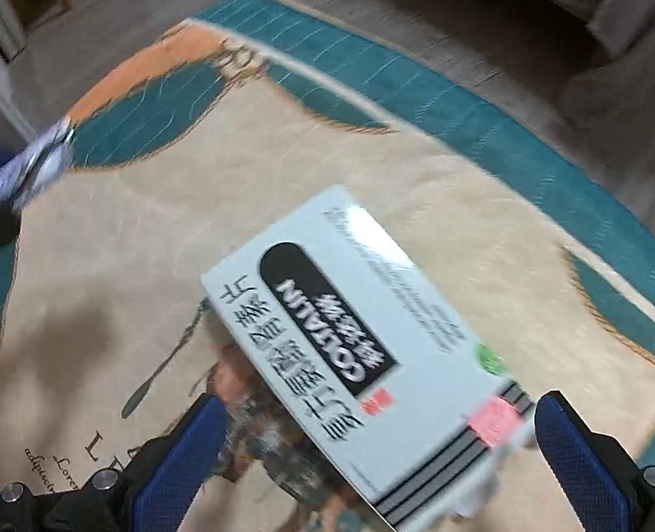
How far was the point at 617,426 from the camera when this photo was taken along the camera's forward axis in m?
0.125

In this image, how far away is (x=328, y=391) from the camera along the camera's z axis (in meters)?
0.127

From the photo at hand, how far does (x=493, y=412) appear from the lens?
122mm

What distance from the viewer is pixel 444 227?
0.550 feet

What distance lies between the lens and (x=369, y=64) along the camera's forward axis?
206 mm

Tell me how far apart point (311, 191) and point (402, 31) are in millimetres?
568

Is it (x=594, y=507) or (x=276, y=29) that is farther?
(x=276, y=29)

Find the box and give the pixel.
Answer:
[366, 358]

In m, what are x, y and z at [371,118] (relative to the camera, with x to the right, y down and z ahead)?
(0.021, -0.078, 0.192)

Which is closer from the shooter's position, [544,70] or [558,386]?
[558,386]

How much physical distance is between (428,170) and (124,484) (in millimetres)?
174

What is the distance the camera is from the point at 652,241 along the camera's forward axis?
152 millimetres

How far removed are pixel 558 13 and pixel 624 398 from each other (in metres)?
0.920

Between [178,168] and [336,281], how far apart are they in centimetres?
11.6

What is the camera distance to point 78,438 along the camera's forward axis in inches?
5.60

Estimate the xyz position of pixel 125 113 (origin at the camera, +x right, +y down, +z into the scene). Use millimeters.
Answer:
(-135, -100, 214)

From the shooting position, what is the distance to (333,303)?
13.8 centimetres

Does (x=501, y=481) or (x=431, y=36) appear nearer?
(x=501, y=481)
